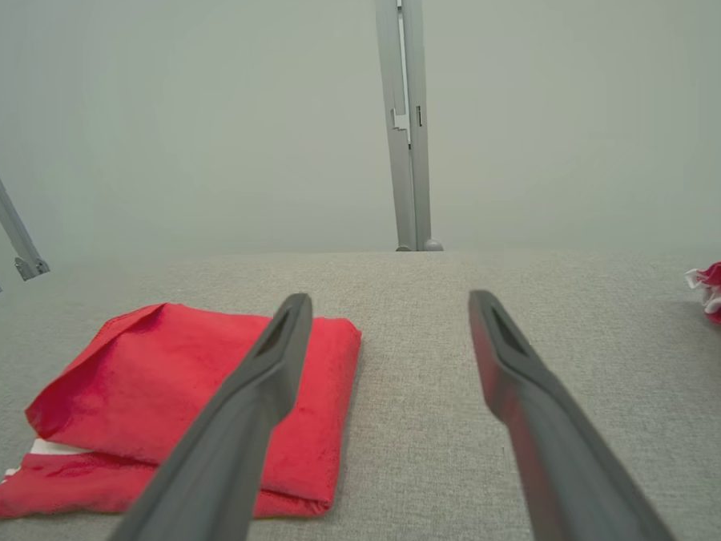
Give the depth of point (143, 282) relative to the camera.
501 mm
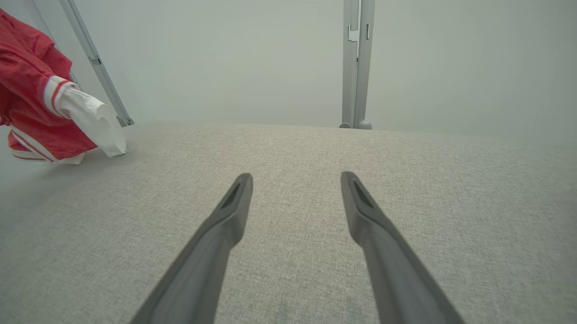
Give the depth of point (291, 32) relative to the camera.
617 mm
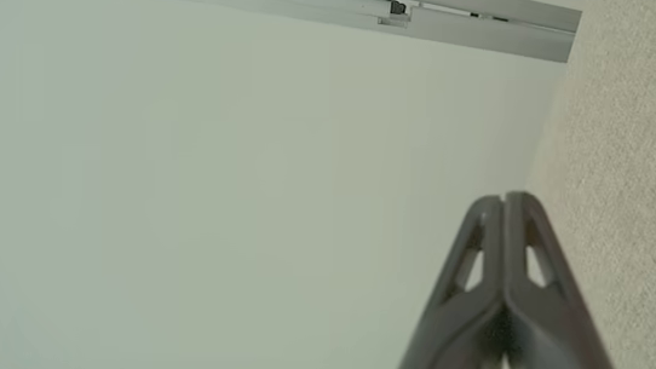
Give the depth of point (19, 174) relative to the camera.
919 mm
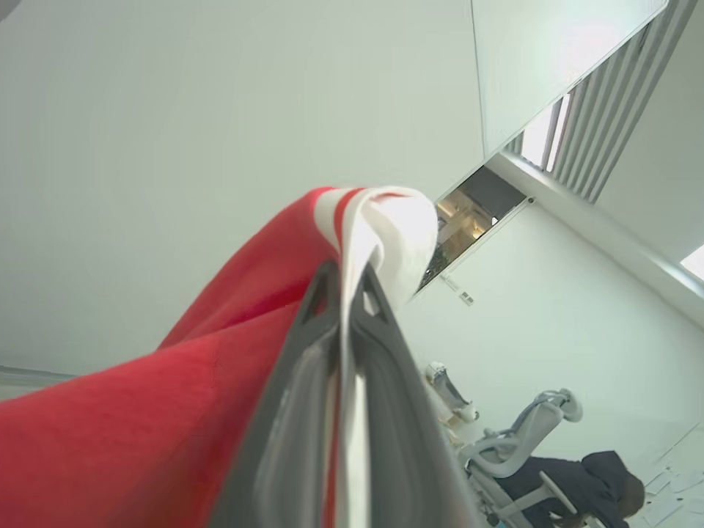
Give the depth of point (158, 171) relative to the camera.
569 mm
